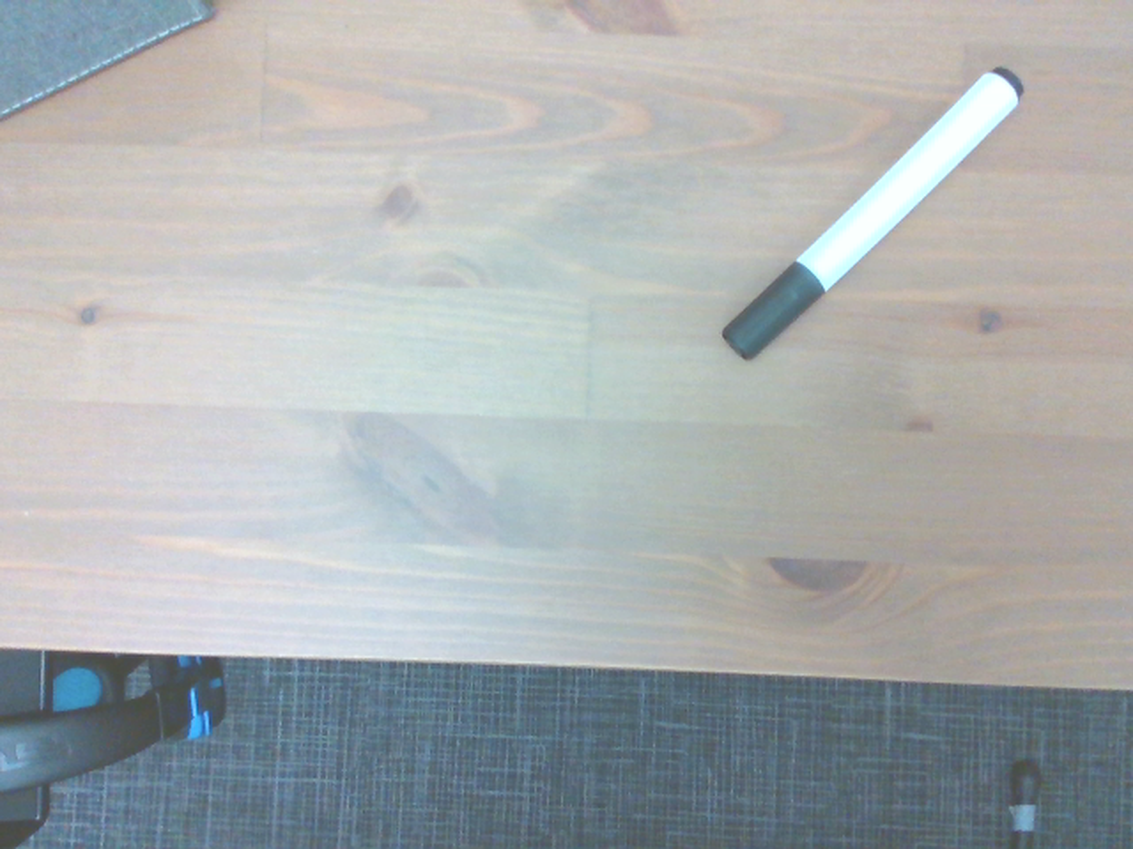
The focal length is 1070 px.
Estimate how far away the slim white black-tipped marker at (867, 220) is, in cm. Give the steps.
True size ≈ 13.7 cm
Edges: (735, 349), (1015, 76)
Size in the image = √((1015 - 735)² + (349 - 76)²) = 391 px
Depth = focal length × true size / size in the image = 1070 × 13.7 / 391 = 37.5 cm
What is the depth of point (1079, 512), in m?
0.385
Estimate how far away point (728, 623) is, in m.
0.384
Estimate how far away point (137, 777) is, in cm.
103.3
